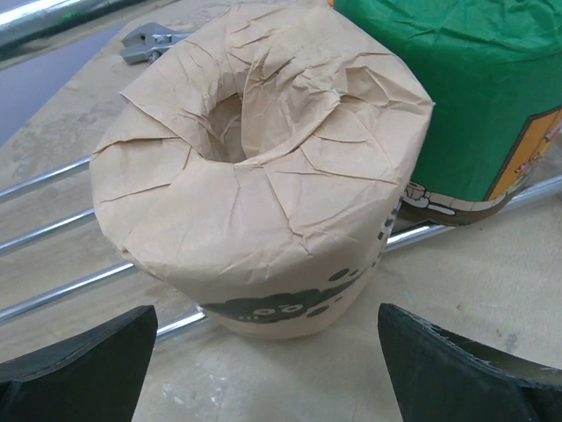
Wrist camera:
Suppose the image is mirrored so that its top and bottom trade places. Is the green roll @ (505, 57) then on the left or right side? Right.
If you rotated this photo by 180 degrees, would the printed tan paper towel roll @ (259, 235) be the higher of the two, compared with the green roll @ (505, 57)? Yes.
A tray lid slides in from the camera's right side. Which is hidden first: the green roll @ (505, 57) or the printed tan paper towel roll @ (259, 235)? The green roll.
